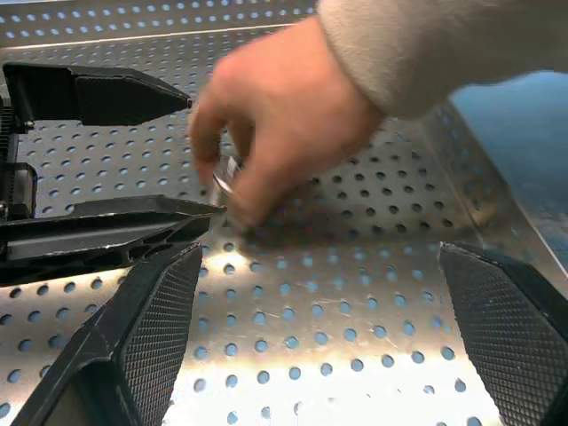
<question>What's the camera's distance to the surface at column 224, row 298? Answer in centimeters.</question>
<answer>around 19.3 centimeters</answer>
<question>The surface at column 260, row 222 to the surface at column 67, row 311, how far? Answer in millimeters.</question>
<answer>around 120 millimeters</answer>
